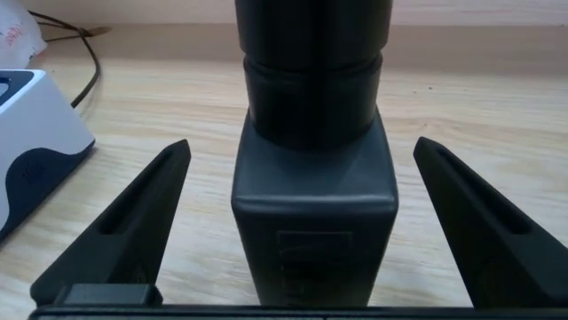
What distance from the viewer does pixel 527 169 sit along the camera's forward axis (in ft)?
0.59

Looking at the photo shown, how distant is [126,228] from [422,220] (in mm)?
148

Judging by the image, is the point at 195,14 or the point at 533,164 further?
the point at 195,14

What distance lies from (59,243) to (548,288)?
0.23 meters

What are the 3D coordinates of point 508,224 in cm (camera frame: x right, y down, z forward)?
(6.2, 1.7, 7.9)

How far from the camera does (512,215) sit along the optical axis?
0.08m

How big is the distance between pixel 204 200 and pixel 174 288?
5.7cm

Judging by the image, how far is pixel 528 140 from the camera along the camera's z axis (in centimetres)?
19.8

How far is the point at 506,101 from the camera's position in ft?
0.75

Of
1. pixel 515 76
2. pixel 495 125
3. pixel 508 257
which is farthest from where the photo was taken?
pixel 515 76

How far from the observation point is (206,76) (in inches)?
12.32

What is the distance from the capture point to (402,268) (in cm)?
14.5

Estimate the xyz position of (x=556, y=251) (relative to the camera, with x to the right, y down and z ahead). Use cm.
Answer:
(6.6, 2.1, 6.9)

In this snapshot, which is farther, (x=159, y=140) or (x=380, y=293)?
(x=159, y=140)

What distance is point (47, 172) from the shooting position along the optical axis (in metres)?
0.20

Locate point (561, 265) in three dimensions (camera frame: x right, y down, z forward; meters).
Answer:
(0.064, 0.023, 0.066)

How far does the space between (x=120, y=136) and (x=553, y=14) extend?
468 millimetres

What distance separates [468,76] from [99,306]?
30.6 cm

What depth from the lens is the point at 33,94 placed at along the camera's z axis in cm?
18.6

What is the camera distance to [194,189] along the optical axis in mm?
197

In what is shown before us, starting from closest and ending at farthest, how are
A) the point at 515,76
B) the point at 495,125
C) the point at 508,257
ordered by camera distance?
the point at 508,257 < the point at 495,125 < the point at 515,76

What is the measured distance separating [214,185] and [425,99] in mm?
186

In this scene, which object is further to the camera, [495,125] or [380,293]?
[495,125]
